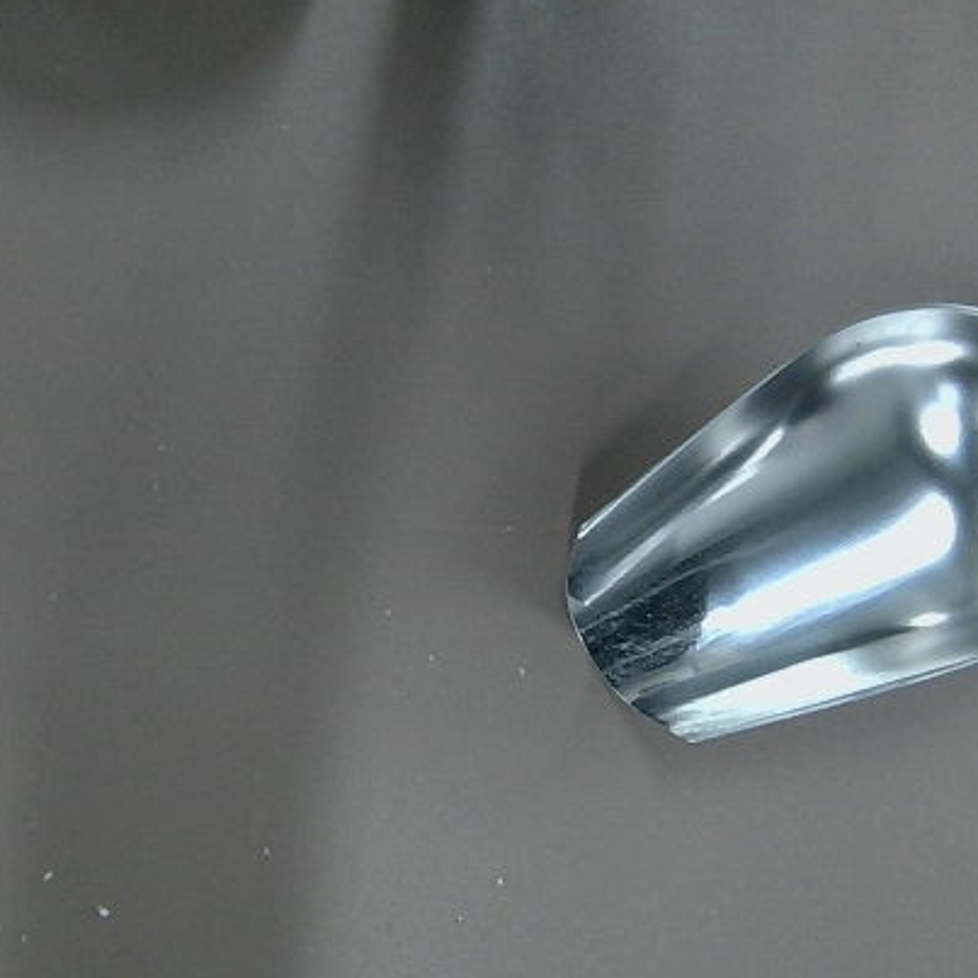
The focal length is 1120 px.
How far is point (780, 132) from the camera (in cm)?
33.2
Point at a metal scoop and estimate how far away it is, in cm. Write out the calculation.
Pixel: (891, 513)
Edges: (865, 321), (977, 659)
Apparent size = sqrt((977 - 865)^2 + (659 - 321)^2) = 356 px
Real size ≈ 9.6 cm
Distance from the camera = focal length * real size / apparent size = 1120 * 9.6 / 356 = 30.2 cm
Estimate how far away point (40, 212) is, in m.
0.329
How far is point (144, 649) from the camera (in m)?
0.332
